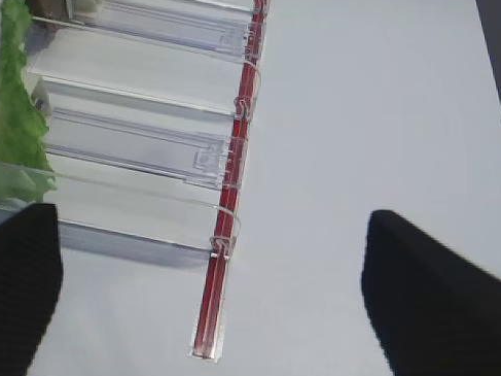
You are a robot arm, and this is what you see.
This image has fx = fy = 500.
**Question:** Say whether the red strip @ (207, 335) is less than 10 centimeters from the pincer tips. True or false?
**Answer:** false

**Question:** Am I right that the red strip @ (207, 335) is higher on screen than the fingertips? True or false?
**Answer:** false

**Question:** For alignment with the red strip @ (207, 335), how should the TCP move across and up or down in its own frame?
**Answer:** left by 0.6 centimeters, then down by 13.6 centimeters

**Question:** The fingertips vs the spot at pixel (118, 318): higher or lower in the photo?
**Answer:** higher

